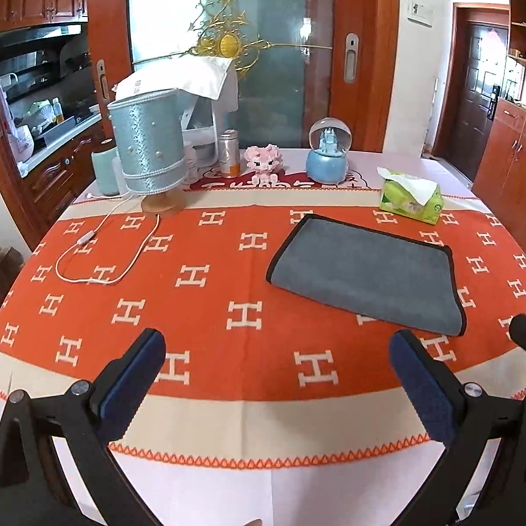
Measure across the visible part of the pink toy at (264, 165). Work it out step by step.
True size ≈ 9.0 cm
Edges: (262, 147), (267, 186)
Size in the image = √((267 − 262)² + (186 − 147)²) = 39 px
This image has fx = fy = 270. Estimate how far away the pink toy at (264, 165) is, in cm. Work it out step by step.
Depth = focal length × true size ÷ size in the image = 270 × 9.0 ÷ 39 = 62.3 cm
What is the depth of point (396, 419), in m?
0.237
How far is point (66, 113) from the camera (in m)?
1.315
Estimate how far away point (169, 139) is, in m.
0.411
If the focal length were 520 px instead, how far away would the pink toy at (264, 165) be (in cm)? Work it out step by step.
Depth = focal length × true size ÷ size in the image = 520 × 9.0 ÷ 39 = 120.0 cm
